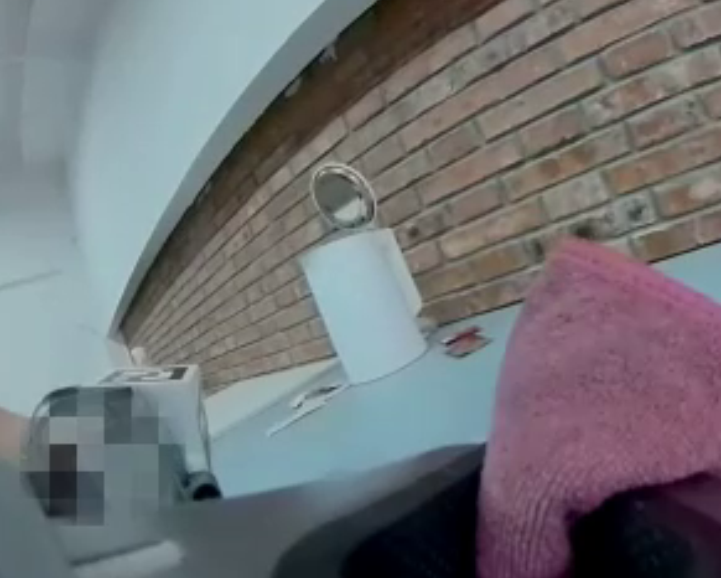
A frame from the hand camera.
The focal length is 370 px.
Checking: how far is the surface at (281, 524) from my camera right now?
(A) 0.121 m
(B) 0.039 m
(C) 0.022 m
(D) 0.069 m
(D)

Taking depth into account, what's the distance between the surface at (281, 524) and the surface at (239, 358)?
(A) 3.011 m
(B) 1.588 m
(B)

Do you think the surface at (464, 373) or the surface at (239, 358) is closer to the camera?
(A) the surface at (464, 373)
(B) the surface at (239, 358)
(A)

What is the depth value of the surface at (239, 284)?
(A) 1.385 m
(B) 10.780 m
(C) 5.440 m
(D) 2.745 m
(A)

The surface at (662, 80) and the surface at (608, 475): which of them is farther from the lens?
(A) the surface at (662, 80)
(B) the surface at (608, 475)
(A)

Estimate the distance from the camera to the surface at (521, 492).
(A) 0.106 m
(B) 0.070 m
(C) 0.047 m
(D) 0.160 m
(B)

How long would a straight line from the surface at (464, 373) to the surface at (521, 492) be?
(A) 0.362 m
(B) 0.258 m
(A)

